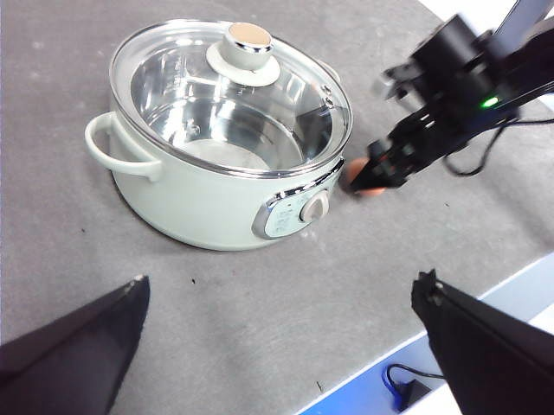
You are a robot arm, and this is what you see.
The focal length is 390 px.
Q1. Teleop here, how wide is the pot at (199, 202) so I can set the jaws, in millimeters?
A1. 221 millimeters.

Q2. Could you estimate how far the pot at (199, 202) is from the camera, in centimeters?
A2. 35.0 centimeters.

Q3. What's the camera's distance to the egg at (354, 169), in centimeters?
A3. 53.0 centimeters.

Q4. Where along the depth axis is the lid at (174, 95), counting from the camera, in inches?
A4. 17.7 inches.

